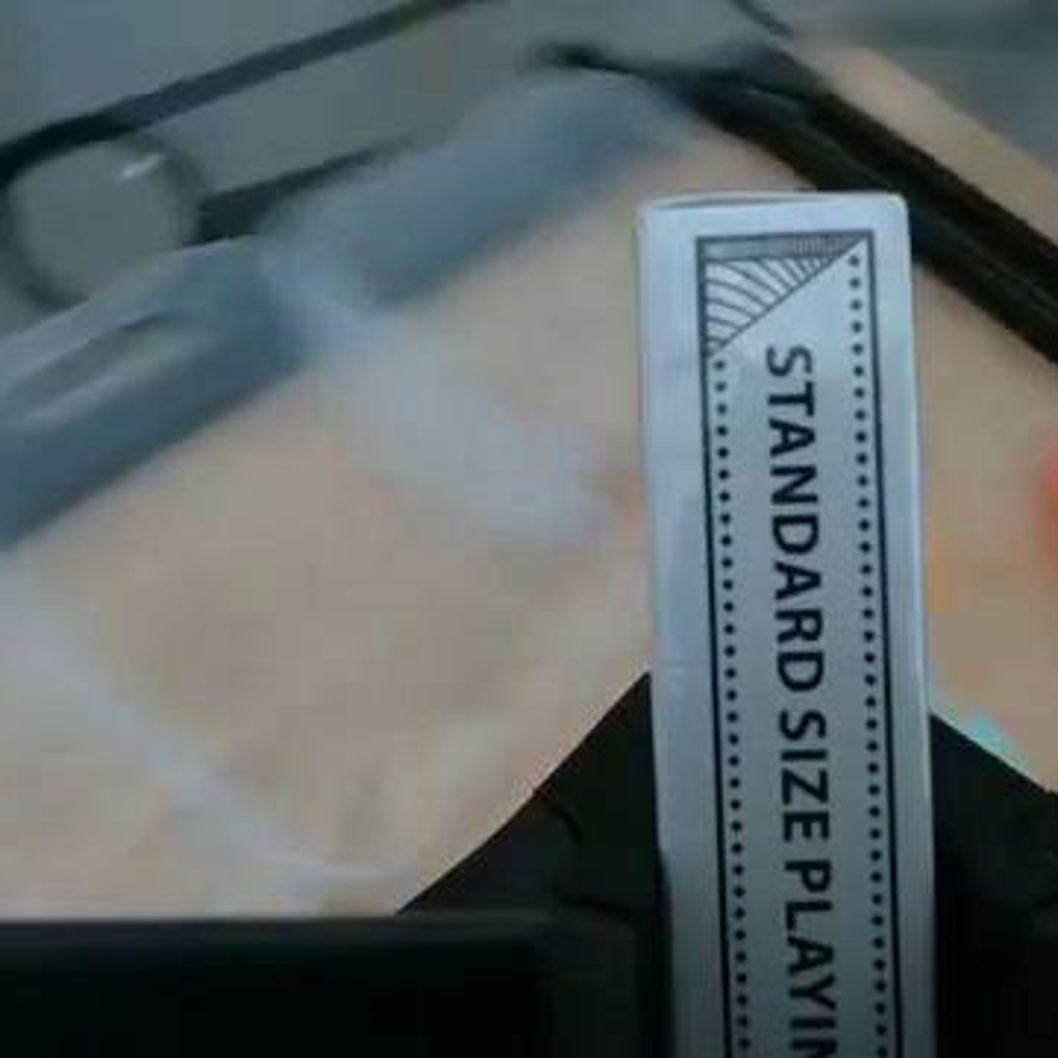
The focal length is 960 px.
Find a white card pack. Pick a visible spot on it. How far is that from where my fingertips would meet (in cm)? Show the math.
Where the fingertips would meet: pixel (748, 706), depth ≈ 11.0 cm
White card pack: pixel (780, 430), depth ≈ 6.6 cm
Forward = object depth − fingertip depth = 6.6 − 11.0 = -4.4 cm
Right of the fingertips ≈ -0.2 cm
Down from the fingertips ≈ -2.7 cm
Straight-line distance = √(forward² + right² + down²) = √((-4.4)² + (-0.2)² + (-2.7)²) = 5.2 cm
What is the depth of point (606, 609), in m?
0.383
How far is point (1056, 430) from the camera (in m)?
0.538
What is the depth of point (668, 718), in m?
0.066
